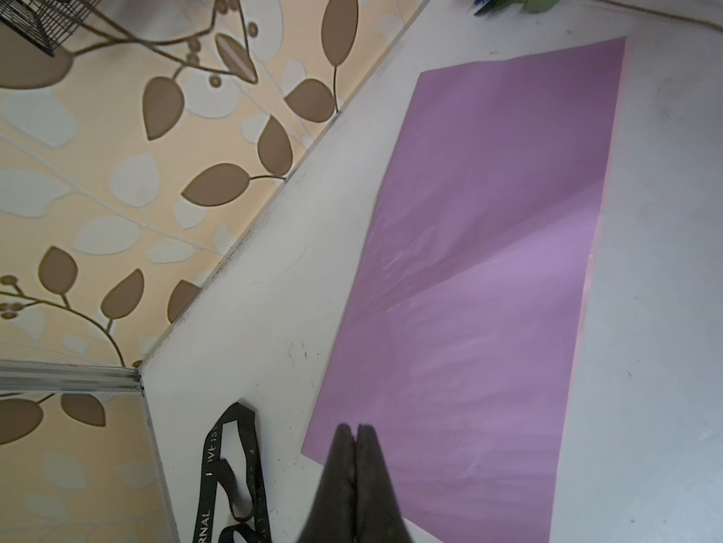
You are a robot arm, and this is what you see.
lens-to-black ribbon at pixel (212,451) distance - 18 inches
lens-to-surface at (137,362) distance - 26 inches
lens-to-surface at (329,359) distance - 16 inches
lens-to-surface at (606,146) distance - 13 inches
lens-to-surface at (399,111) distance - 20 inches
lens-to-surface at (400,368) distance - 14 inches
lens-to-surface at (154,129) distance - 17 inches
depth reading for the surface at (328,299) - 18 inches
